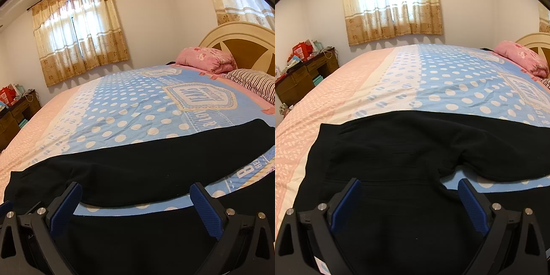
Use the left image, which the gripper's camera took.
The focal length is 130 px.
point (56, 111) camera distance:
68.0 centimeters
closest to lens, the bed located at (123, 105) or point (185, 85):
the bed located at (123, 105)
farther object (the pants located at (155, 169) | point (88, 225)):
the pants located at (155, 169)
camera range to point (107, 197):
20.1 centimeters
